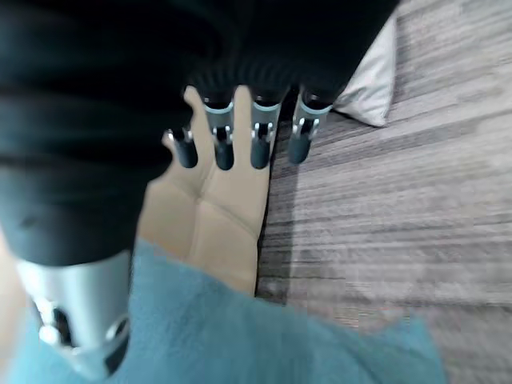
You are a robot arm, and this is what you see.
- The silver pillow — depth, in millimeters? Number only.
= 529
